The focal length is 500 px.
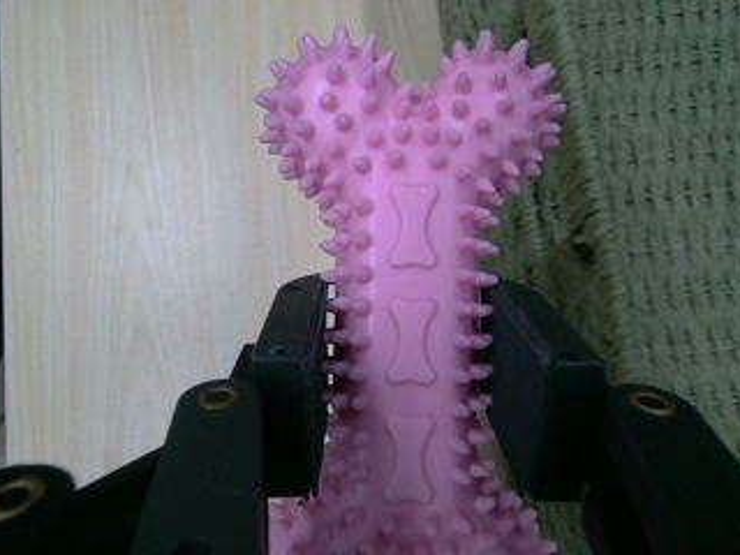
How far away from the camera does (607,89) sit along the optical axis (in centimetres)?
26.9

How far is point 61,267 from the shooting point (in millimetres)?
251

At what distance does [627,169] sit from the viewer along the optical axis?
26.3cm

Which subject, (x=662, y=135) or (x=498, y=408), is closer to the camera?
(x=498, y=408)

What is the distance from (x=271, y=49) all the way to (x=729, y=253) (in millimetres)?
260

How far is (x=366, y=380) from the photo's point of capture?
0.08 m

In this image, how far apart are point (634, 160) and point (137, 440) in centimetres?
28.6

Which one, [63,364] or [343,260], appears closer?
[343,260]

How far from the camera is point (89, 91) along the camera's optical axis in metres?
0.27

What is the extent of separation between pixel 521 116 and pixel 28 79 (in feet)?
0.96

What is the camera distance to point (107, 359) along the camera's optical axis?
0.24 meters

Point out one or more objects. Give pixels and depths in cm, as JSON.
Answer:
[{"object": "pink bone toy", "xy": [408, 232], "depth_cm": 7.9}]

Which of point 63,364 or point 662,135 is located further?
point 662,135

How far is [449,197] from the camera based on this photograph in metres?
0.08

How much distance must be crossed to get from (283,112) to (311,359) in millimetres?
42

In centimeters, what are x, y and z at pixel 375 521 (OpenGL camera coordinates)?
(0.1, -3.6, -7.4)

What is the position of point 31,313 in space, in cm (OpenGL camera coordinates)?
(-17.2, -1.8, -24.8)

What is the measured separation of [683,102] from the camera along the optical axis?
0.881ft
